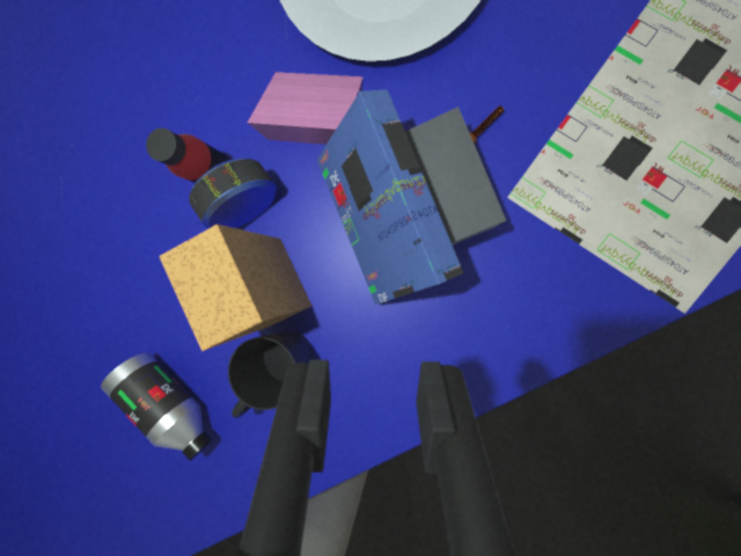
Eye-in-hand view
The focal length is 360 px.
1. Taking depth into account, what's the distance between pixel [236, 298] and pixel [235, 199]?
11.6cm
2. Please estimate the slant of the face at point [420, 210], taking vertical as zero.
52°
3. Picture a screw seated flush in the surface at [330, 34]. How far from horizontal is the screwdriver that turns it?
69°
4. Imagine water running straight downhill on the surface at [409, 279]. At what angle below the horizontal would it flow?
52°
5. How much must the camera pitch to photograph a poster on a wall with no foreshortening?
82°
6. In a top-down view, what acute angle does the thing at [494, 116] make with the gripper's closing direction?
45°
